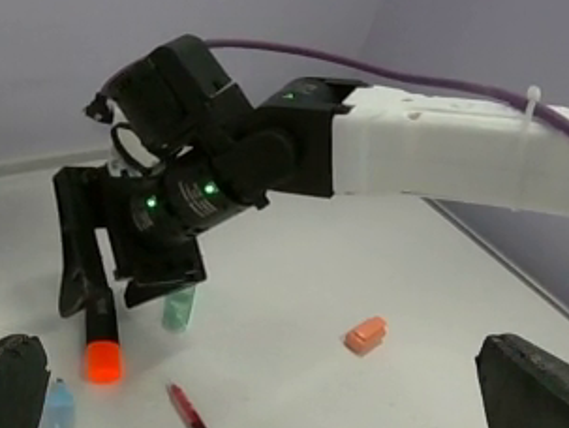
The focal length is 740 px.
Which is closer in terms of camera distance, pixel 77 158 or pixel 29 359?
pixel 29 359

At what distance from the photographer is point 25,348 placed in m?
0.142

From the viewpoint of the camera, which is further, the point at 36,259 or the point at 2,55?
the point at 2,55

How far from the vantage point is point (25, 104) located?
2.542 feet

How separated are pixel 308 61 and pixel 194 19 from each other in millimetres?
217

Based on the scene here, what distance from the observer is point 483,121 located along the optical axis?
40.8 cm

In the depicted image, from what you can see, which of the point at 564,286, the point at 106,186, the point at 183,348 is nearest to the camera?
the point at 106,186

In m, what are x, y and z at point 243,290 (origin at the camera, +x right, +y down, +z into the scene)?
(-0.040, 0.075, 0.714)

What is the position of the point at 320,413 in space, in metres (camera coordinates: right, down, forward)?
(0.030, 0.170, 0.616)

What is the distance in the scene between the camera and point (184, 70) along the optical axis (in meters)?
0.450

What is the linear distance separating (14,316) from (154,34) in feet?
1.221

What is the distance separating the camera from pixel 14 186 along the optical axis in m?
0.737

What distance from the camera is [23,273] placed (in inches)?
25.38

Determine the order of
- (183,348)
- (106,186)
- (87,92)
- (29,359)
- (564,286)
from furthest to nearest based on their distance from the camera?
(564,286) → (87,92) → (183,348) → (106,186) → (29,359)

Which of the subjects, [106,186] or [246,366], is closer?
[106,186]

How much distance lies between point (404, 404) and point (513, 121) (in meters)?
0.335

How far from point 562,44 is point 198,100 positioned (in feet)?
1.849

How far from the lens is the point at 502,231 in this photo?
95.7 cm

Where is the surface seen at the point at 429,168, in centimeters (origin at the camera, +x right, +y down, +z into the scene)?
(8.3, -2.6, 42.6)

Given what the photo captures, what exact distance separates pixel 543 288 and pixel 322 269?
0.972 ft

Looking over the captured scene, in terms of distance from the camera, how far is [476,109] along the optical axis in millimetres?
422

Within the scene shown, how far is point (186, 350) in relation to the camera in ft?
2.065

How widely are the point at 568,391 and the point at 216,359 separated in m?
0.544
